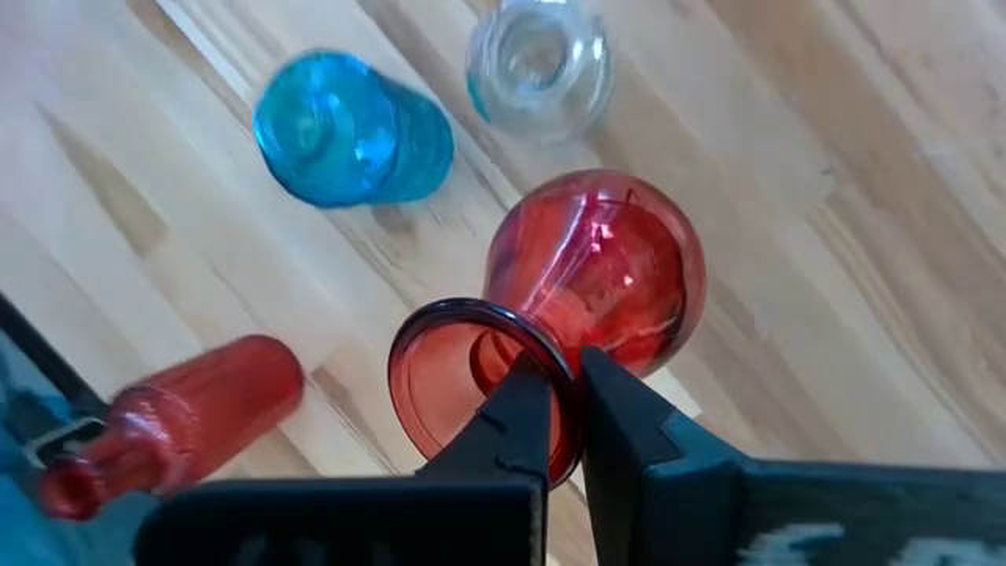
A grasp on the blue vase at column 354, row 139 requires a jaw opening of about 6.0 cm.
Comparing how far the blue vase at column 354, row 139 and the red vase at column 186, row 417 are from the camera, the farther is the red vase.
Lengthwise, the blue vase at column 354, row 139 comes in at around 9.5 cm.
